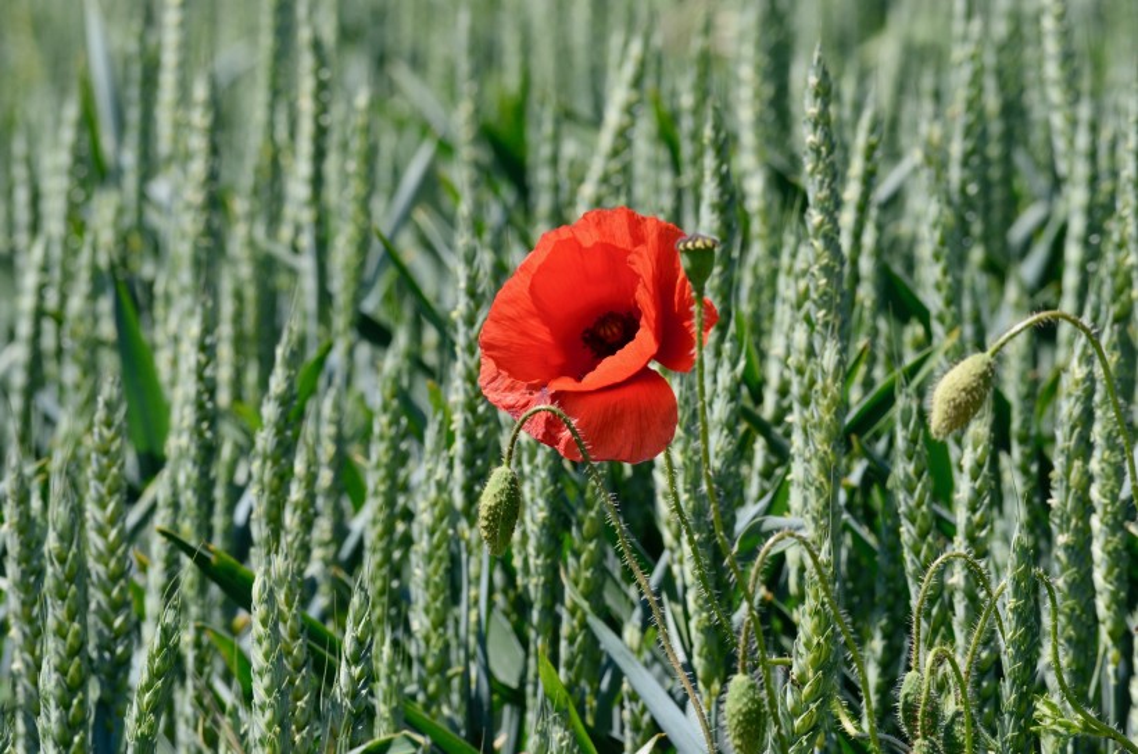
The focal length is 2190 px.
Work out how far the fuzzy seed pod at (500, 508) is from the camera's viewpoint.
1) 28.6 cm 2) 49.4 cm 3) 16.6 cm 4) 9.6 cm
2)
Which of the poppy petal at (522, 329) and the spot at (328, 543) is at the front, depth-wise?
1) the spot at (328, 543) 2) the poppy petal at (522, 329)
2)
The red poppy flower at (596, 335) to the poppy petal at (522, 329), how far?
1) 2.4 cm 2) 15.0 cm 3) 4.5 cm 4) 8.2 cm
1)
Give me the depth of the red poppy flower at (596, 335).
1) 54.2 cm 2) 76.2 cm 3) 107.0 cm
1)
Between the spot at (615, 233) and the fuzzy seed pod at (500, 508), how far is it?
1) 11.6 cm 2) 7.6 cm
2)
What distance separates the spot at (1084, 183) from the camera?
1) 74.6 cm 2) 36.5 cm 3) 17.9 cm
1)
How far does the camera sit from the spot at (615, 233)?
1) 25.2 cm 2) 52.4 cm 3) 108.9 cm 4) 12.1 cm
2)
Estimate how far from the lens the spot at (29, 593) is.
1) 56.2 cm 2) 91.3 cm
1)
